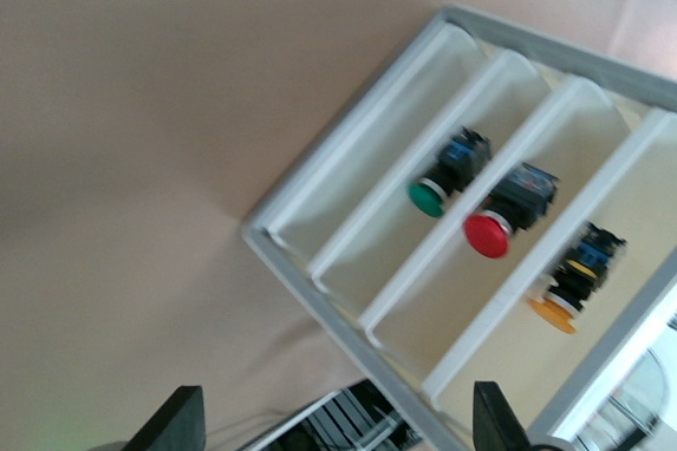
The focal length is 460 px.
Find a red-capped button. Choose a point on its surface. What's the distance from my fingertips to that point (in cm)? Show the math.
Where the fingertips would meet: pixel (341, 394), depth ≈ 16.4 cm
Red-capped button: pixel (486, 234), depth ≈ 32.6 cm
Ahead = object depth - fingertip depth = 32.6 - 16.4 = 16.2 cm
Right of the fingertips ≈ 9.3 cm
Down from the fingertips ≈ -5.3 cm
Total distance = sqrt(ahead^2 + right^2 + down^2) = sqrt(16.2^2 + 9.3^2 + (-5.3)^2) = 19.4 cm
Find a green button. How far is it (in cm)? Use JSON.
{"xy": [428, 201], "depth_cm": 38.1}
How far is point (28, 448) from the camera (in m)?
0.404
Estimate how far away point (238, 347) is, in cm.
52.3
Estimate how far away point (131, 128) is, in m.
0.305
